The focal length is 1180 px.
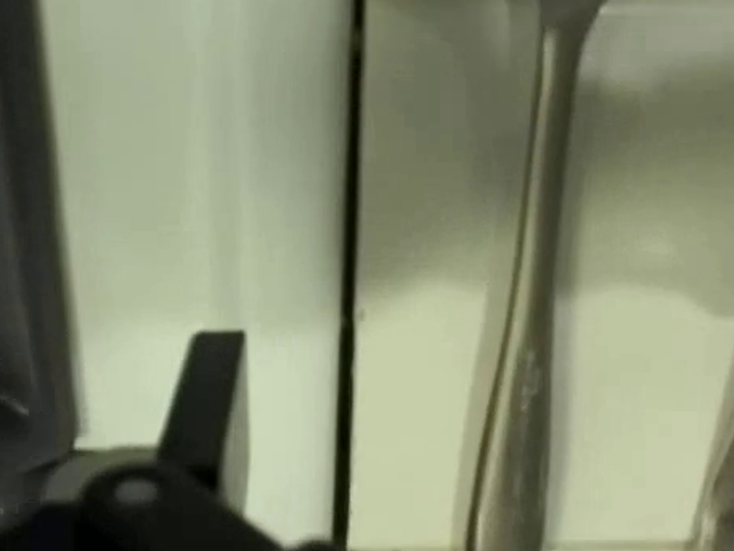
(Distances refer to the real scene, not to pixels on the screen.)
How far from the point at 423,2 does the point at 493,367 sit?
0.068 meters

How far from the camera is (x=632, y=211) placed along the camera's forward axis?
0.608 ft

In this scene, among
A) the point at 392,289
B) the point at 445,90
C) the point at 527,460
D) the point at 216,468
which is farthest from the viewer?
the point at 527,460

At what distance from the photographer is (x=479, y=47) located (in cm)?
16.8

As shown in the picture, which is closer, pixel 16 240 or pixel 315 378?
pixel 16 240

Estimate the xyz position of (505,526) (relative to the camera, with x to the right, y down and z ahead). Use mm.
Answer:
(26, 47, 223)

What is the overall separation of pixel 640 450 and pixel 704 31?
0.270 ft

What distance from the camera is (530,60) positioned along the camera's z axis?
0.556 feet

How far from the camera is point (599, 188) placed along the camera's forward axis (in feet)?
0.600

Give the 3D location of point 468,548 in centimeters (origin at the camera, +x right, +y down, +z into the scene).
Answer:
(1.9, 5.2, 22.8)

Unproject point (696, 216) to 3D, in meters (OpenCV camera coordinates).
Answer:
(0.052, -0.009, 0.187)

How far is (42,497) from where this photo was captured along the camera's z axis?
0.213 metres

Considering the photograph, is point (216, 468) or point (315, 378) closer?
point (216, 468)

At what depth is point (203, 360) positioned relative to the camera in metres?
0.144

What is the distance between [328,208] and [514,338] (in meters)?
0.040

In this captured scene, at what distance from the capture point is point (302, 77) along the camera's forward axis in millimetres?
171

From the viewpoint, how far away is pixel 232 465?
0.136 m

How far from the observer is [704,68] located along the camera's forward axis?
0.172 metres

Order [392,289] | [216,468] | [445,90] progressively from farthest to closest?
1. [392,289]
2. [445,90]
3. [216,468]

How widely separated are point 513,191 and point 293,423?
0.200 feet

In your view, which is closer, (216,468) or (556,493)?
(216,468)

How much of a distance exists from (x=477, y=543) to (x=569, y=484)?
0.84 inches

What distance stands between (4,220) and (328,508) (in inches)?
3.33
